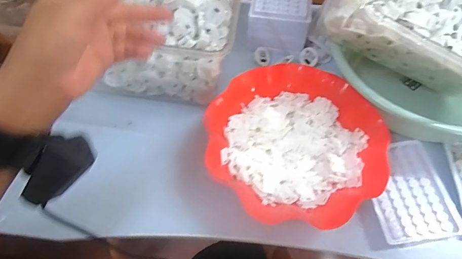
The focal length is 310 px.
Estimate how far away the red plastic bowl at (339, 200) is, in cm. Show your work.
Opposite edges: (206, 146), (388, 146)
Physical size ≈ 24.3 cm
Size in pixels = 388 - 206 = 182 px
Distance = focal length · physical size / size in pixels = 310 · 24.3 / 182 = 41.4 cm
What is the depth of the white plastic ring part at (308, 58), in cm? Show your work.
Opposite edges: (298, 56), (318, 56)
Physical size ≈ 3.4 cm
Size in pixels = 318 - 298 = 20 px
Distance = focal length · physical size / size in pixels = 310 · 3.4 / 20 = 52.7 cm
